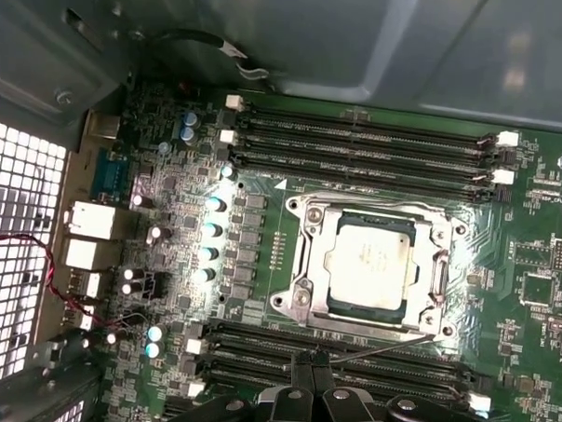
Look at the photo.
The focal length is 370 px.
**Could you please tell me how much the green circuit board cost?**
I'm sorry, but I can't tell what the board cost from a photo.

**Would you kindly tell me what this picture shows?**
It shows a green computer motherboard inside a metal case, with a processor in its socket, long dark memory slots on either side of it, and a dark gripper reaching in from the bottom edge.

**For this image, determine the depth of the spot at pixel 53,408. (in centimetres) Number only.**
17.7

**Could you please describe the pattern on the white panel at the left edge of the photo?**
It has a grid of small, roughly square openings separated by thin dark lines.

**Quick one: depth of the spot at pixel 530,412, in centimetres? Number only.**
19.4

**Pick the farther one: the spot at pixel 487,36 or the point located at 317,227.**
point located at 317,227

